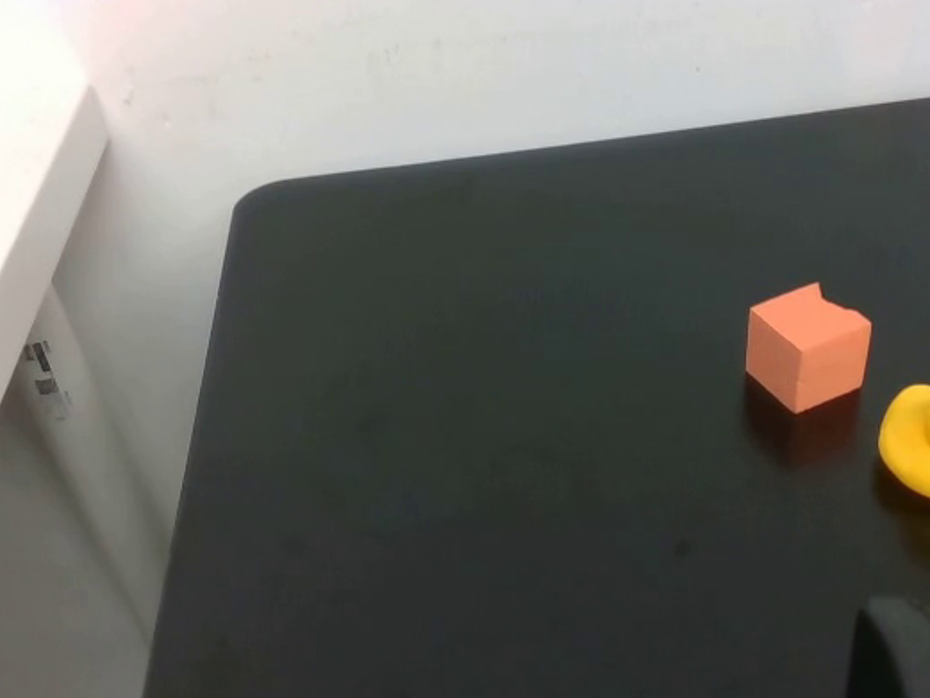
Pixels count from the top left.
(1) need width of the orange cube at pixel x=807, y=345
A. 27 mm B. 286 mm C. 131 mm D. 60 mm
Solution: D
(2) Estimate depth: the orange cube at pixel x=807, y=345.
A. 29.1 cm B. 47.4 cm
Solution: B
